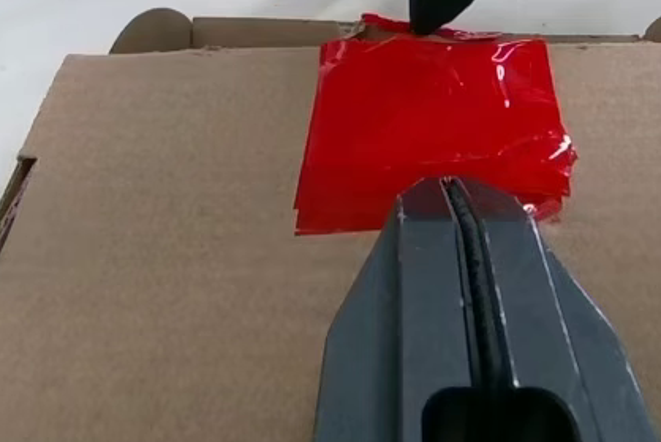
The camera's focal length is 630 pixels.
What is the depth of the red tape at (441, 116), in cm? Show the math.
Actual size ≈ 4.6 cm
Edge pixels: (309, 126), (559, 109)
Size in the image = √((559 - 309)² + (126 - 109)²) = 251 px
Depth = focal length · actual size / size in the image = 630 · 4.6 / 251 = 11.5 cm
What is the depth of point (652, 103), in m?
0.120
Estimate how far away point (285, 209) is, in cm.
10.7
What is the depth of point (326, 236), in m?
0.104
